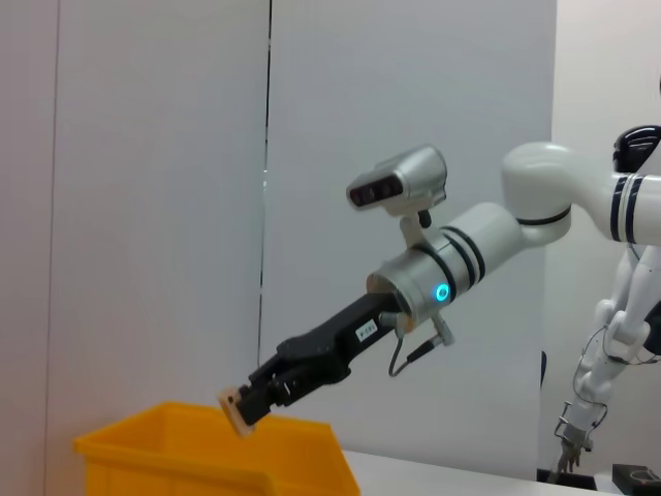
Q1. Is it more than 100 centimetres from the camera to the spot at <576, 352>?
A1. yes

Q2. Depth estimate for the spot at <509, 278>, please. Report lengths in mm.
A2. 833 millimetres

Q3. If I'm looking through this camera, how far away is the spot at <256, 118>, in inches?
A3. 36.0 inches

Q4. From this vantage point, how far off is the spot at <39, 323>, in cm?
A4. 56.1 centimetres

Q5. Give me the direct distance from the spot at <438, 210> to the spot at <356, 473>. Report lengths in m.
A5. 0.367 metres

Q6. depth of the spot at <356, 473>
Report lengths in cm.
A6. 82.5 centimetres

